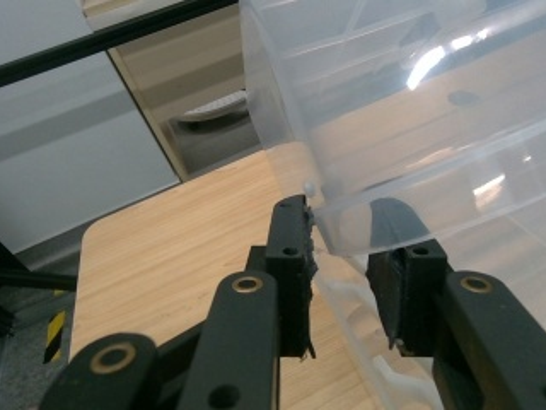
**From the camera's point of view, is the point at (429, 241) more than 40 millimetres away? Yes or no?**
Yes

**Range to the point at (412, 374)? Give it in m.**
0.253 metres

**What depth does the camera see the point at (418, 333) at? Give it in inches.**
3.2 inches

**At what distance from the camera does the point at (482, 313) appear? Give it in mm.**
61 millimetres

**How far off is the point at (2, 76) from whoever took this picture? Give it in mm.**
915 millimetres

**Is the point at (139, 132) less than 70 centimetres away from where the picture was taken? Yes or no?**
No

